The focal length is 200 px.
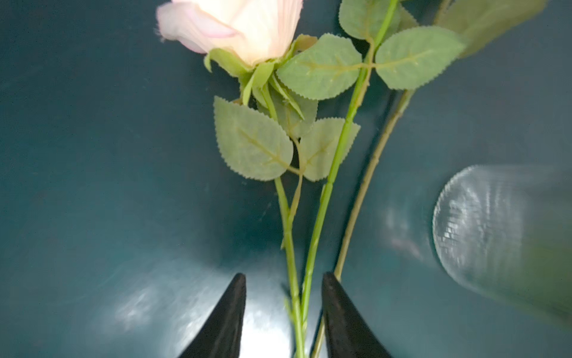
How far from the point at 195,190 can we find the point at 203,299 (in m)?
0.061

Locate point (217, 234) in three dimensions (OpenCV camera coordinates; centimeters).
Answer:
(-4.0, 3.4, 12.1)

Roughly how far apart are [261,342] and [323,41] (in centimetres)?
17.2

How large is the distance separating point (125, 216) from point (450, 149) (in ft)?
0.725

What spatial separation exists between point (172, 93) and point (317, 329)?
165 millimetres

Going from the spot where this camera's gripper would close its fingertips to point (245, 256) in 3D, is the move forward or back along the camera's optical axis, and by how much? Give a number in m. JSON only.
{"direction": "forward", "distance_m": 0.028}

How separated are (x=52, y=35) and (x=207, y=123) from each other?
93mm

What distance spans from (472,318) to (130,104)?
269 mm

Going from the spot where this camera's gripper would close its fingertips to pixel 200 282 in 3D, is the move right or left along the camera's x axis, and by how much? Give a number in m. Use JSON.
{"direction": "left", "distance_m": 0.049}

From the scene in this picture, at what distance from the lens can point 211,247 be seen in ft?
0.396

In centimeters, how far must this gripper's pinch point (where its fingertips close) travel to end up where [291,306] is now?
4.3

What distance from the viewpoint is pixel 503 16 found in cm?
11.5

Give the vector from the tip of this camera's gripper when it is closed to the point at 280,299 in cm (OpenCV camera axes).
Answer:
(-0.2, 2.4, 3.1)

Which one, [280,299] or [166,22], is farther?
[280,299]

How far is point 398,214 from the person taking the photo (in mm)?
141

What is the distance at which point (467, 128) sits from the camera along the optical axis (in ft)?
0.497

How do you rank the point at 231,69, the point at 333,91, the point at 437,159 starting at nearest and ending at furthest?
the point at 231,69, the point at 333,91, the point at 437,159

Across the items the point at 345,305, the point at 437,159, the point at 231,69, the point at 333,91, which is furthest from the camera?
the point at 437,159

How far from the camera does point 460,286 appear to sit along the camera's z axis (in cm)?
14.7

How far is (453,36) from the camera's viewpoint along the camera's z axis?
0.114 metres

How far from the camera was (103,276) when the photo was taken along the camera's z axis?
0.112 meters

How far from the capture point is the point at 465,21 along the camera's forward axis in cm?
11.9

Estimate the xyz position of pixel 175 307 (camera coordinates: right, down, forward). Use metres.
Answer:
(-0.063, 0.073, 0.117)

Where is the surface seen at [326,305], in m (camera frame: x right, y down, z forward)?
(0.019, 0.054, 0.088)

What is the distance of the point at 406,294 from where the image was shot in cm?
14.0

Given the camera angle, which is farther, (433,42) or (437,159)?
(437,159)

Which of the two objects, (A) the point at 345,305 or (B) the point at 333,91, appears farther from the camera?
(B) the point at 333,91
